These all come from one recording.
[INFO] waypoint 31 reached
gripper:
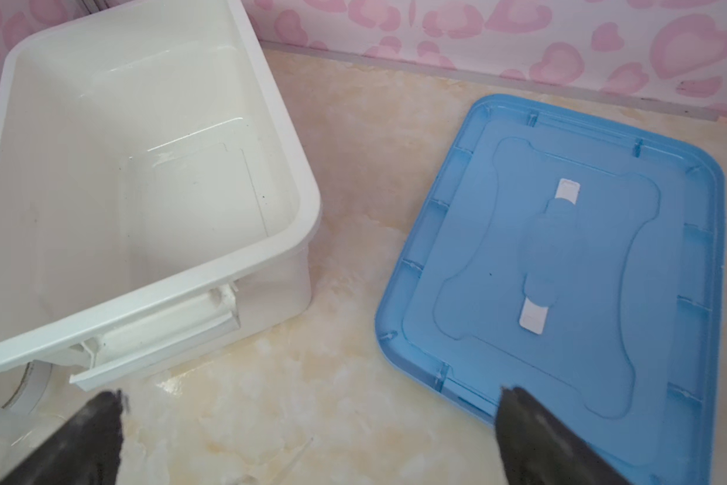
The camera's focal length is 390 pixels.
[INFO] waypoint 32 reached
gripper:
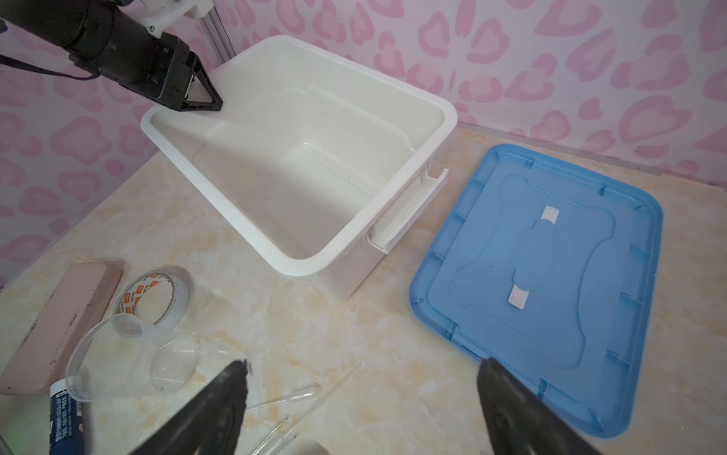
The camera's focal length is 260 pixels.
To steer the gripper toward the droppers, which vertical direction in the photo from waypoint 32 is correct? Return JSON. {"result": "down"}
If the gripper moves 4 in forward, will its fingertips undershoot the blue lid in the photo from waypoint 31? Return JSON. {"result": true}
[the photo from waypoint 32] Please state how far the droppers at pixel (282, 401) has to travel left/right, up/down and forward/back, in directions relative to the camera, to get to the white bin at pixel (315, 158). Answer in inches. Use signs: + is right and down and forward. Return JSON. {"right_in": 0.3, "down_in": -12.2, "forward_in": 6.4}
